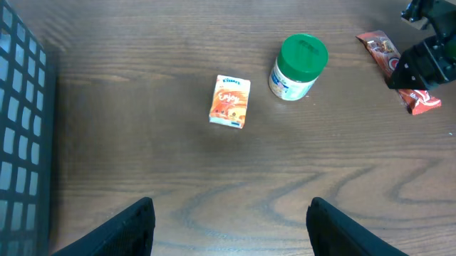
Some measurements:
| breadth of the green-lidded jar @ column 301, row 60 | 0.061 meters |
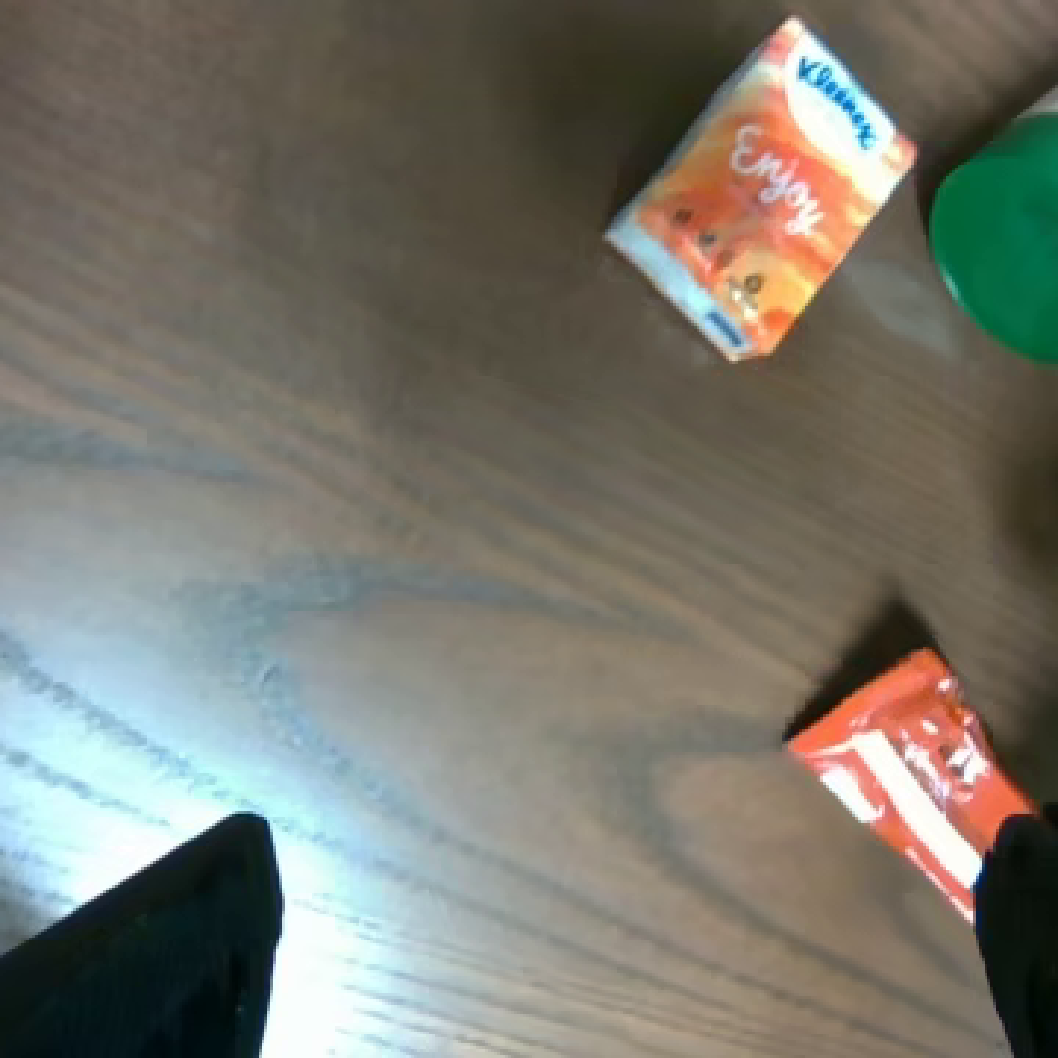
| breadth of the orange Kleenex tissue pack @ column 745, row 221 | 0.051 meters |
